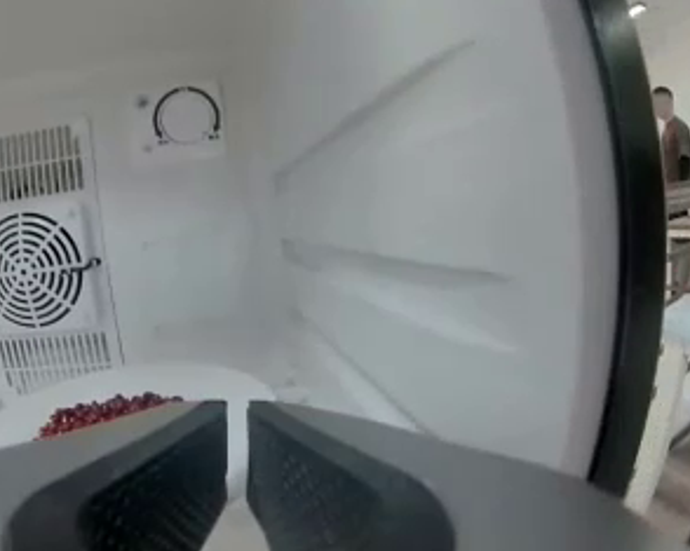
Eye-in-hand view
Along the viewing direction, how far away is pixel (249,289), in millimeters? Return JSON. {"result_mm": 233}
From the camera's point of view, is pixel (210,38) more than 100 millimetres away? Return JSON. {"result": true}
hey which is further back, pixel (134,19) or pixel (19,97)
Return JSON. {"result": "pixel (19,97)"}
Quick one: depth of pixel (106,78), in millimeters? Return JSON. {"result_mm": 175}
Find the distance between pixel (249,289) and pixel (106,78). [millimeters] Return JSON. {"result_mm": 176}
